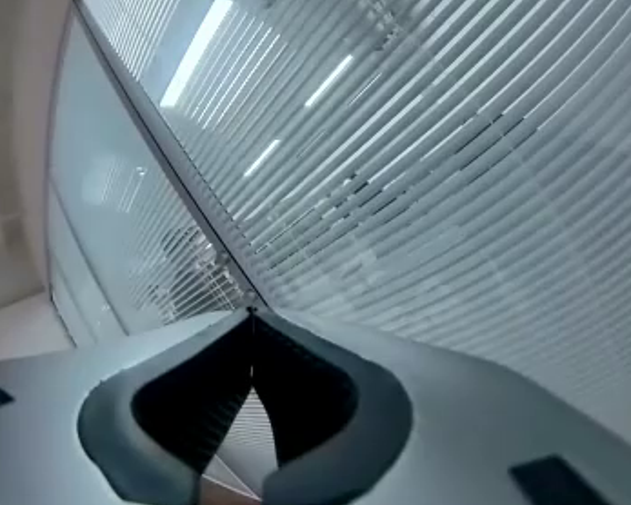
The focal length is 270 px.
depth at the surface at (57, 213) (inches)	43.0
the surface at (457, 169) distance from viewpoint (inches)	13.4
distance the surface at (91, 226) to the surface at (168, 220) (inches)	23.0
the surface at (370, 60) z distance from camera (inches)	12.1
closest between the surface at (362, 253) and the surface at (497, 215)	surface at (497, 215)
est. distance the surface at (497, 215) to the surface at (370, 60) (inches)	10.3
